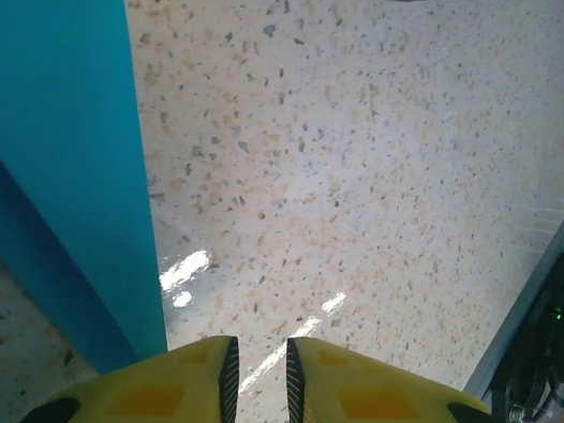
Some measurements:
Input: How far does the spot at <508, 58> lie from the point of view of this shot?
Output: 25.2 centimeters
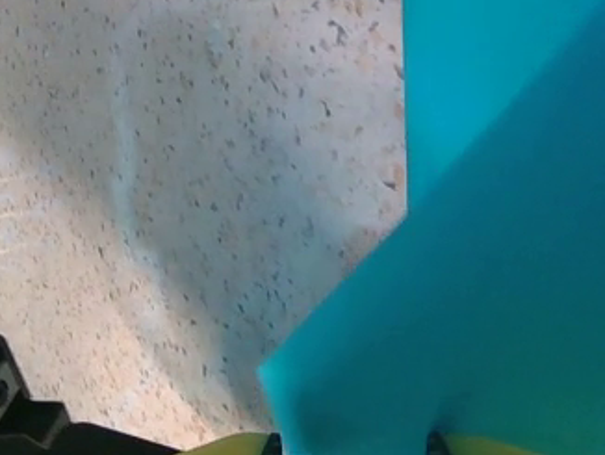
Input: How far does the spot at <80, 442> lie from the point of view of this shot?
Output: 14.1 centimeters
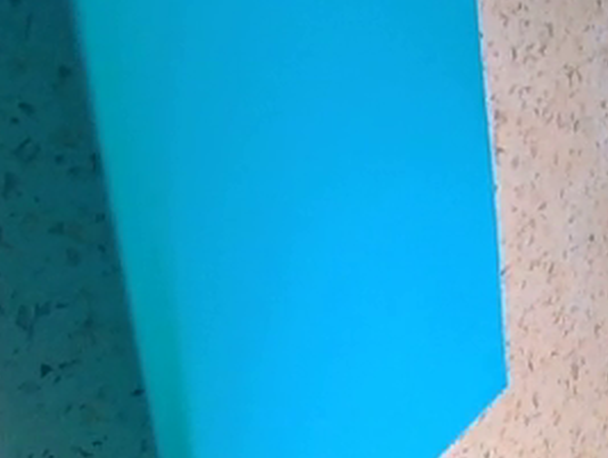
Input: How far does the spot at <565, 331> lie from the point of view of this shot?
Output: 28.1 centimeters
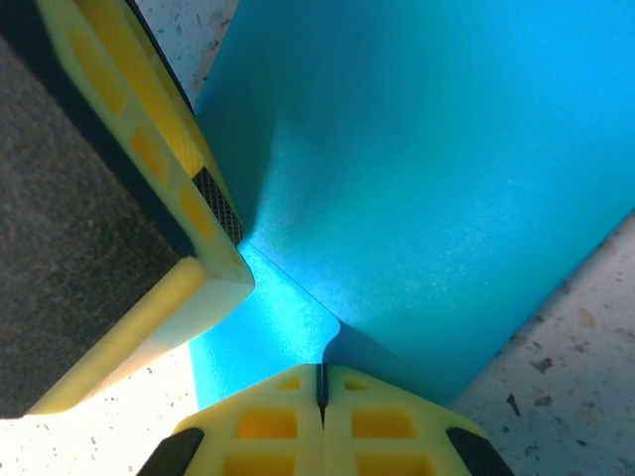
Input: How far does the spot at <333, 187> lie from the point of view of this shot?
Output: 8.9 centimeters
